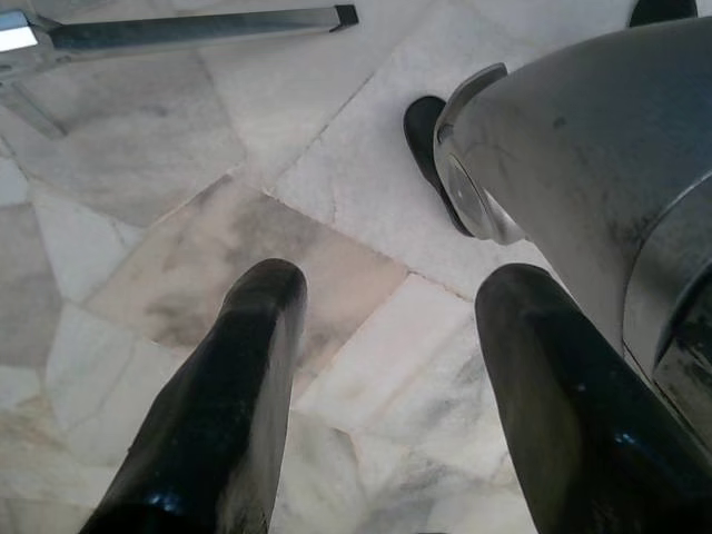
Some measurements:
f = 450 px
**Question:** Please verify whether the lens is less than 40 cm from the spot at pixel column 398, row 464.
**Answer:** no

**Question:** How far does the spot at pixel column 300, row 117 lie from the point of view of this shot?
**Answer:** 57 cm, roughly.

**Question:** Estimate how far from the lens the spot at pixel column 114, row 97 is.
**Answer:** About 56 cm from the camera.

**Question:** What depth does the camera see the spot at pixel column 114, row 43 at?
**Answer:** 30 cm or so.

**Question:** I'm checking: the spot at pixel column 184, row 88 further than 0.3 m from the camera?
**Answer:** yes

